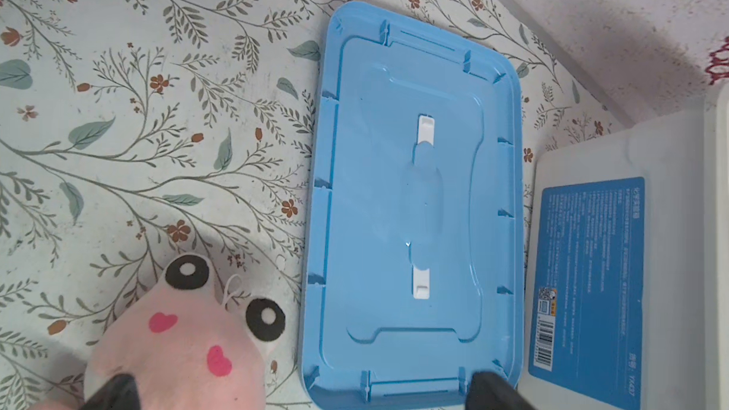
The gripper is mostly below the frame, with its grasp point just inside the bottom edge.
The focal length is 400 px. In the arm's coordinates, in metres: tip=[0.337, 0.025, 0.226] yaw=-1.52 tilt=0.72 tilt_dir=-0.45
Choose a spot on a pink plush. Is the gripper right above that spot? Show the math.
Pink plush: pixel (190, 340)
Spot straight below the gripper: (196, 296)
Gap right in the picture ≈ -0.007 m
Gap up in the picture ≈ -0.019 m
Picture right, in the arm's axes = (cos(yaw), sin(yaw)) = (cos(-1.52), sin(-1.52)) = (0.051, -0.999)
Picture up, in the arm's axes = (-sin(yaw), cos(yaw)) = (0.999, 0.051)
Move = gap right × picture right + gap up × picture up = -0.007 × (0.051, -0.999) + (-0.019) × (0.999, 0.051) = (-0.019, 0.006) m
Target = tip + move = (0.337, 0.025) + (-0.019, 0.006) = (0.318, 0.031) m
Distance to move = √((-0.019)² + 0.006²) = 0.01992 m
Lined up (within 0.02 m)? 0.01992 < 0.02, so yes
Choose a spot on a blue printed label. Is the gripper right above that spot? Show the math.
Blue printed label: pixel (586, 353)
Spot straight below the gripper: (196, 296)
Gap right in the picture ≈ 0.336 m
Gap up in the picture ≈ -0.063 m
Picture right, in the arm's axes = (cos(yaw), sin(yaw)) = (cos(-1.52), sin(-1.52)) = (0.051, -0.999)
Picture up, in the arm's axes = (-sin(yaw), cos(yaw)) = (0.999, 0.051)
Move = gap right × picture right + gap up × picture up = 0.336 × (0.051, -0.999) + (-0.063) × (0.999, 0.051) = (-0.046, -0.339) m
Target = tip + move = (0.337, 0.025) + (-0.046, -0.339) = (0.291, -0.314) m
Distance to move = √((-0.046)² + (-0.339)²) = 0.342 m
Lined up (within 0.02 m)? 0.342 ≥ 0.02, so no
